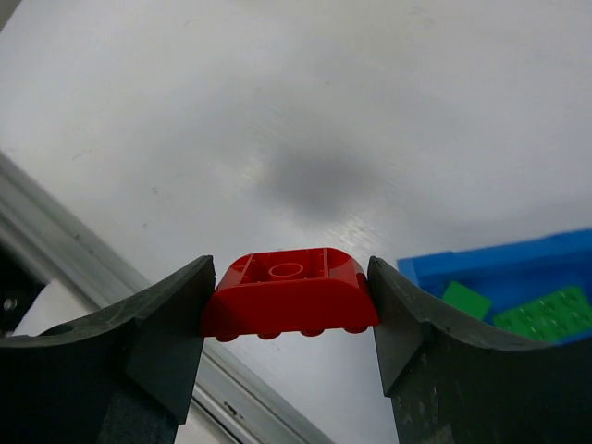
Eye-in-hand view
The distance between the lens and the metal rail near <111, 287> is 409 mm.
From the camera's viewpoint, the farther of the spot at <185, 342> and the spot at <85, 136> is the spot at <85, 136>.
From the spot at <542, 336> to the metal rail near <111, 287> it is 422 mm.
